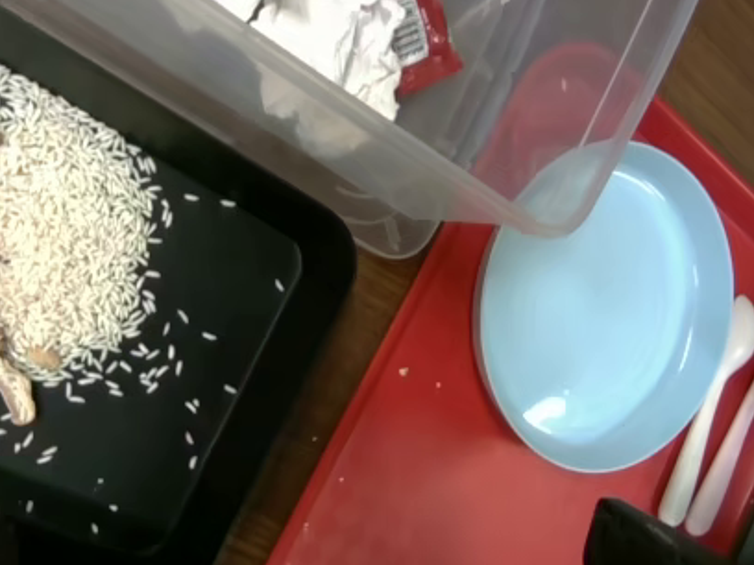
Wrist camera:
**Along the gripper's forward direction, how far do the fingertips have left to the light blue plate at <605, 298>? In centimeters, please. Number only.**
25

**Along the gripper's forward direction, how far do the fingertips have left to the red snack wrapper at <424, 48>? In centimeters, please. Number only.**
24

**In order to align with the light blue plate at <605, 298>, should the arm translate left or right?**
right

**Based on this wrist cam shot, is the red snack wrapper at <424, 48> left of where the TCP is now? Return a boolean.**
False

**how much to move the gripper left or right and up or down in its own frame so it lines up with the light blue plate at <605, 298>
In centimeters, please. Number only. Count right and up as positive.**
[18, -7]

